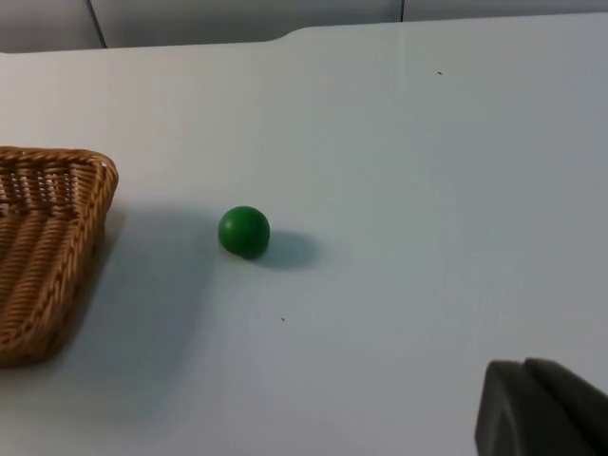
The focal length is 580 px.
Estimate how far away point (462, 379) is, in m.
0.415
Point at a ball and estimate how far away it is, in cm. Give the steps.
Location: (244, 232)
Opposite edges: (219, 221), (268, 241)
Size in pixels = sqrt((268 - 219)**2 + (241 - 221)**2) = 53 px
True size ~ 4.4 cm
Distance from the camera = focal length * true size / size in pixels = 580 * 4.4 / 53 = 48.2 cm
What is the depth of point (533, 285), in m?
0.465
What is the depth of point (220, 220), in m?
0.495
